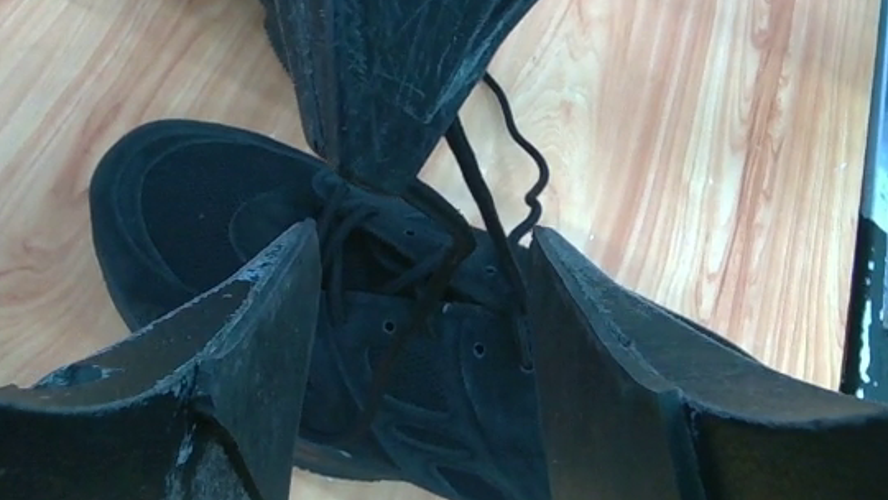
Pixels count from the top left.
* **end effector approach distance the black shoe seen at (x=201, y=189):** 6.7 cm
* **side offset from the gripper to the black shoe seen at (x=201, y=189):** left 7.9 cm
